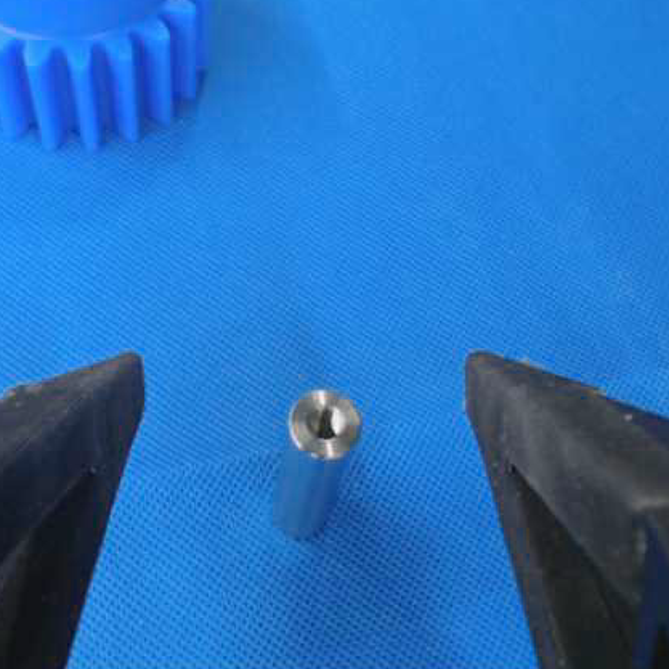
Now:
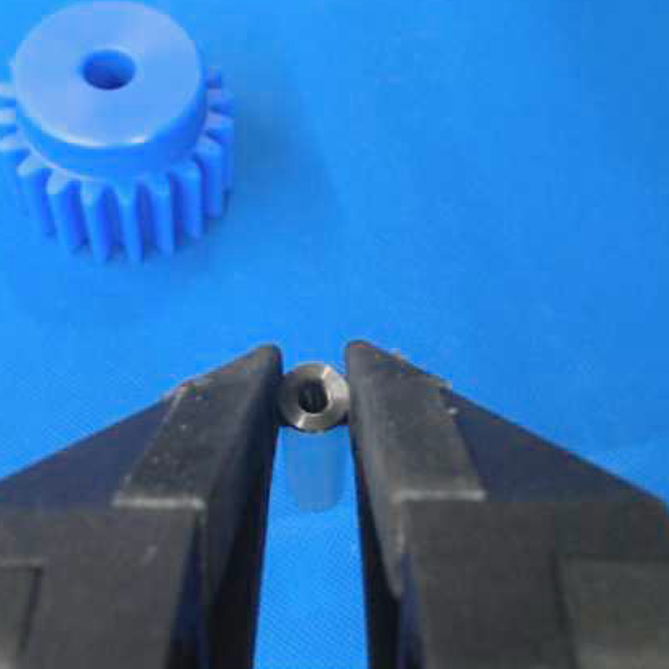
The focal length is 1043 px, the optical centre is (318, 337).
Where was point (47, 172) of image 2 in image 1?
out of view
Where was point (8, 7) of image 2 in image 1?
out of view
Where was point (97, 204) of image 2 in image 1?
[43, 66]
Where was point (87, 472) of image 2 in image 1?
on the gripper
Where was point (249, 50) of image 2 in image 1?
out of view
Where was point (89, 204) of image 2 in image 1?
[33, 67]
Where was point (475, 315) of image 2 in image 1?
[497, 216]
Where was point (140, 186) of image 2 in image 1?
[95, 46]
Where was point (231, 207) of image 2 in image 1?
[207, 92]
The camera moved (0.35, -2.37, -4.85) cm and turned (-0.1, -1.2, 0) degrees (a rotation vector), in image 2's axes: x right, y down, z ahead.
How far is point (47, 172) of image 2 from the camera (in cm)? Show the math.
In image 1: out of view, so can't triangulate
Depth by eye ≈ 28.2 cm
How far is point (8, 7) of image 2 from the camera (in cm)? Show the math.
In image 1: out of view, so can't triangulate
Depth by eye ≈ 34.6 cm
